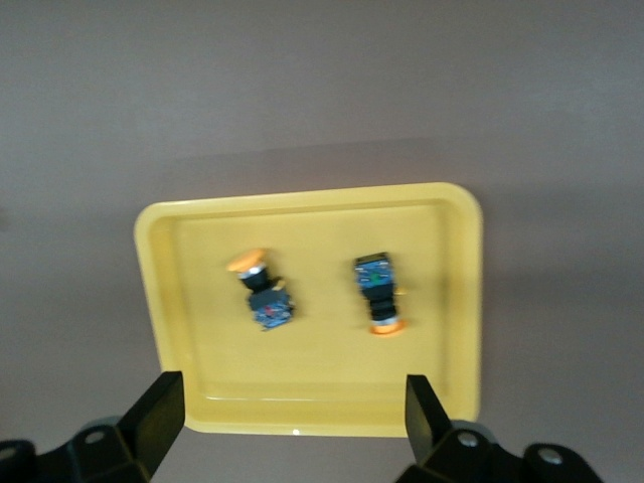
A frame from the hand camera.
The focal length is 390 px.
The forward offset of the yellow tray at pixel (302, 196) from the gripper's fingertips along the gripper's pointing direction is 0.207 meters.
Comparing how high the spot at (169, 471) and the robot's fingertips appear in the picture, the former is lower.
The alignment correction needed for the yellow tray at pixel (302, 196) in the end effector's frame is 0.008 meters to the left and 0.079 meters up.
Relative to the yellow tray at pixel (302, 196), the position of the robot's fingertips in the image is lower.
